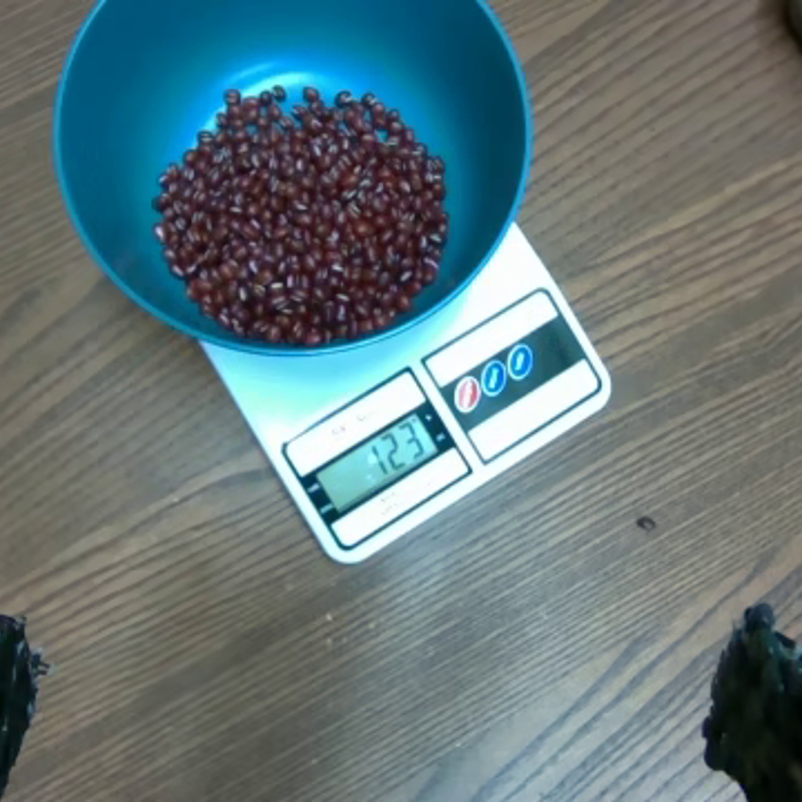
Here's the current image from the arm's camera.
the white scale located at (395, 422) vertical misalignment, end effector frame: Down 0.077 m.
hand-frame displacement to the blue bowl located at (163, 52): Left 0.090 m, then up 0.072 m, then forward 0.251 m.
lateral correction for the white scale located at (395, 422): Right 0.004 m.
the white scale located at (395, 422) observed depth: 0.322 m.
